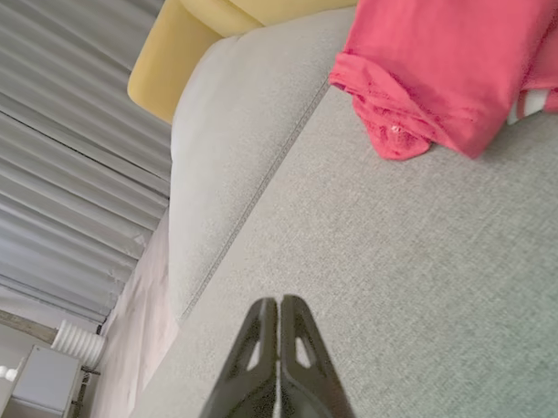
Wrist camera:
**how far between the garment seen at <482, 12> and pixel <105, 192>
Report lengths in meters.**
It comes to 3.824 m.

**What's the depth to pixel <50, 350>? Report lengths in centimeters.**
292.1 cm or so.

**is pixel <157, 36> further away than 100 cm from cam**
yes

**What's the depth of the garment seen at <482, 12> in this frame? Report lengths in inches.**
I'd say 7.7 in.

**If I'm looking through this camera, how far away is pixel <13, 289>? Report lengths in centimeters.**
378.4 cm or so.

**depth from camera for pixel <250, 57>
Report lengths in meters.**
Approximately 1.034 m.

